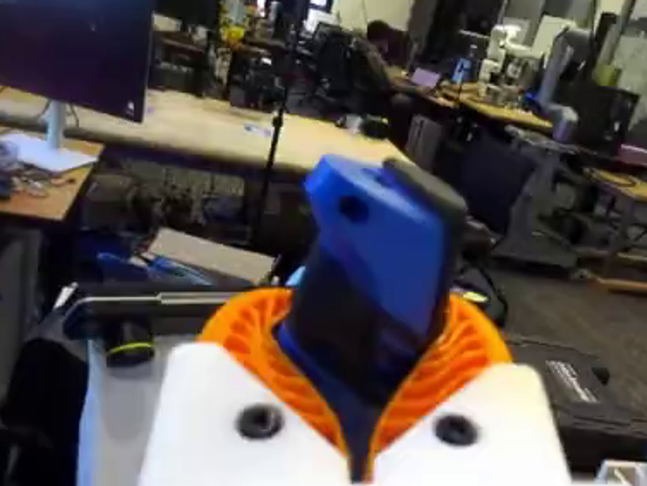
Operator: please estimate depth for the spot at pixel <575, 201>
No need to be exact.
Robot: 4.1 m.
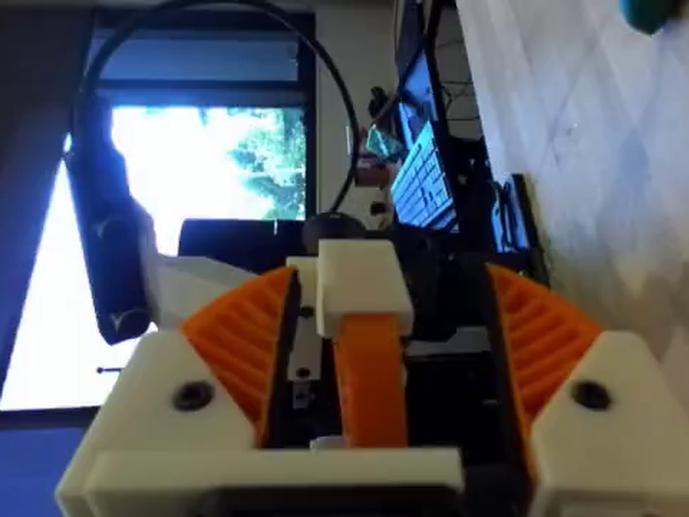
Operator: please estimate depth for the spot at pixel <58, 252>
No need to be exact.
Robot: 2.8 m.
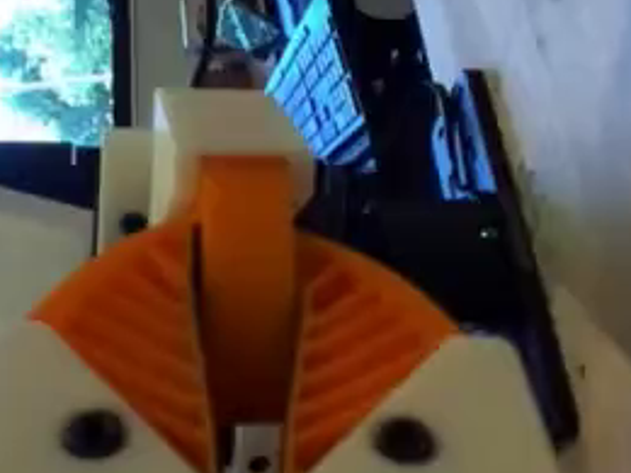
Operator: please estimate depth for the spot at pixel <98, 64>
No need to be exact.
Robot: 3.2 m.
